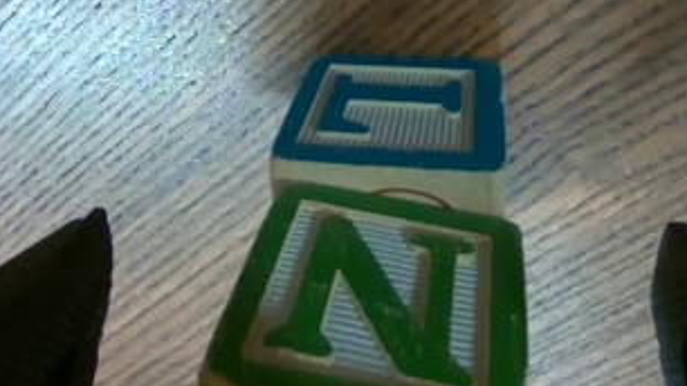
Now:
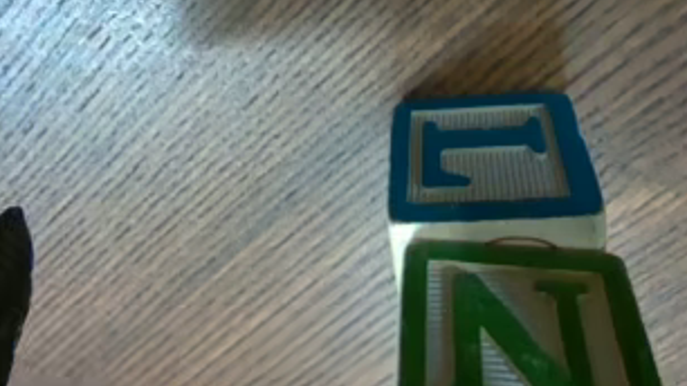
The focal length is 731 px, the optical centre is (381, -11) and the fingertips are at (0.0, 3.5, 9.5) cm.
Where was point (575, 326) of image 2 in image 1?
[446, 283]
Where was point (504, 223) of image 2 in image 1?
[393, 171]
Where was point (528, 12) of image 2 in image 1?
out of view
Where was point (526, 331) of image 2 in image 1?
[388, 280]
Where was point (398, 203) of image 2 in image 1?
[286, 142]
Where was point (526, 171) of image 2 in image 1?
[433, 127]
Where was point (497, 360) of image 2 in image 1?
[346, 305]
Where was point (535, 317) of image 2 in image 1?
[403, 269]
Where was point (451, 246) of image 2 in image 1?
[332, 190]
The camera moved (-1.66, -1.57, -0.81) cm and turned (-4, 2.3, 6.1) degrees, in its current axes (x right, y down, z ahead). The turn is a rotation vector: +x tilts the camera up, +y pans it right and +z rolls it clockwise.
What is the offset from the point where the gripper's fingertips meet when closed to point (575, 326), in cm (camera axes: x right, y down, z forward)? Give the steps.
In image 1: (446, 283)
Lens distortion: small
Corrected for the turn = (446, 283) rotated by (4, -2.3, -6.1) degrees = (443, 218)
Disparity in x = 443 - 575 = -132 px
Pixels from centre = 443 - 381 = 62 px
Depth = (focal length * move right - pixels from centre * move ahead) / disparity = (731 * (-1.66) - 62 * (-0.81)) / (-132) = (-1213.46 - (-50.22)) / (-132) = -1163.24 / (-132) = 8.8 cm
Right of the camera = (x - centre x) * depth / focal length = (575 - 381) * 8.8 / 731 = 2.3 cm
Down from the camera = (y - centre y) * depth / focal length = (326 - (-11)) * 8.8 / 731 = 4.1 cm
From the fingertips = (right, down, depth) - fingertips = (2.3, 4.1, 8.8) - (0.0, 3.5, 9.5) = (2.3, 0.6, -0.7) cm
Would closing now pinch that exact spot? maybe
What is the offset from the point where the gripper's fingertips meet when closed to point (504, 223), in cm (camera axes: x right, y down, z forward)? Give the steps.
In image 1: (393, 171)
Lens distortion: small
Corrected for the turn = (393, 171) rotated by (4, -2.3, -6.1) degrees = (380, 117)
Disparity in x = 380 - 504 = -124 px
Pixels from centre = 380 - 381 = -1 px
Depth = (focal length * move right - pixels from centre * move ahead) / disparity = (731 * (-1.66) - (-1) * (-0.81)) / (-124) = (-1213.46 - 0.81) / (-124) = -1214.27 / (-124) = 9.8 cm
Right of the camera = (x - centre x) * depth / focal length = (504 - 381) * 9.8 / 731 = 1.6 cm
Down from the camera = (y - centre y) * depth / focal length = (223 - (-11)) * 9.8 / 731 = 3.1 cm
From the fingertips = (right, down, depth) - fingertips = (1.6, 3.1, 9.8) - (0.0, 3.5, 9.5) = (1.6, -0.4, 0.3) cm
Would closing now pinch that exact spot? yes
